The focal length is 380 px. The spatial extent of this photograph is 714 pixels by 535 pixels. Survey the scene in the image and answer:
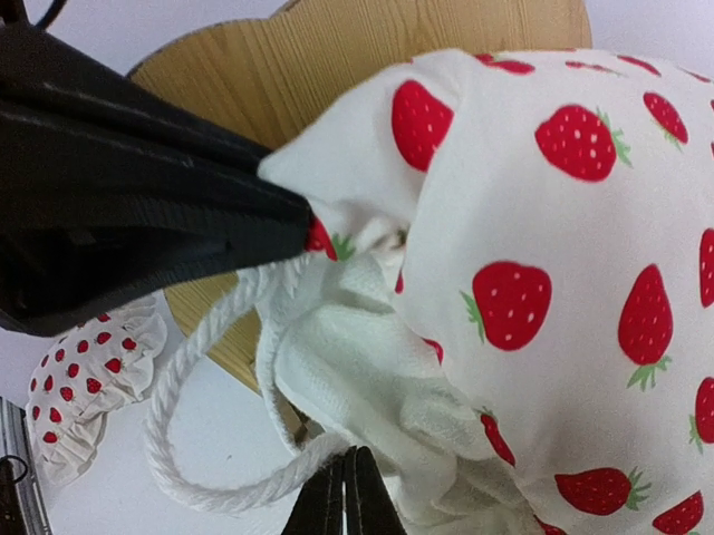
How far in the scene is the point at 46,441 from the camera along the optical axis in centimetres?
30.0

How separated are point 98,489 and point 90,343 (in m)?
0.158

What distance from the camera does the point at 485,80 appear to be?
0.229ft

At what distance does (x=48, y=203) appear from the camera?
0.049 metres

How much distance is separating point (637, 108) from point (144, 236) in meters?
0.117

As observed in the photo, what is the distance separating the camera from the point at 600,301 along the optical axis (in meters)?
0.064

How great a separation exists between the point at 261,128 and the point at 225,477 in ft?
0.895

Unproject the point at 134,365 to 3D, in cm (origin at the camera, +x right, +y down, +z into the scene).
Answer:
(-22.0, 9.9, 34.4)

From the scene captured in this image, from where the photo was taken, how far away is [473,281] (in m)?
0.072

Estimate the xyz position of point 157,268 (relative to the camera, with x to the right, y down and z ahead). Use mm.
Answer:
(-41, 0, 76)

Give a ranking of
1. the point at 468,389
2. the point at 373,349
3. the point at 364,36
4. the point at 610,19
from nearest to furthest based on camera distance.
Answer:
1. the point at 468,389
2. the point at 373,349
3. the point at 364,36
4. the point at 610,19

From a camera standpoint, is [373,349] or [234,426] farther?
[234,426]

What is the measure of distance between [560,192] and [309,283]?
6.6 centimetres

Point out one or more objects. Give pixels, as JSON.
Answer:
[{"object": "white cord", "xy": [199, 493]}]

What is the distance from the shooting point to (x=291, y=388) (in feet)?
0.365

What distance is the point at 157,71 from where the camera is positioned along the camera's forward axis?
0.119 metres

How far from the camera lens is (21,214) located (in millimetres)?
46

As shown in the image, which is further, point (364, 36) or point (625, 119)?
point (364, 36)
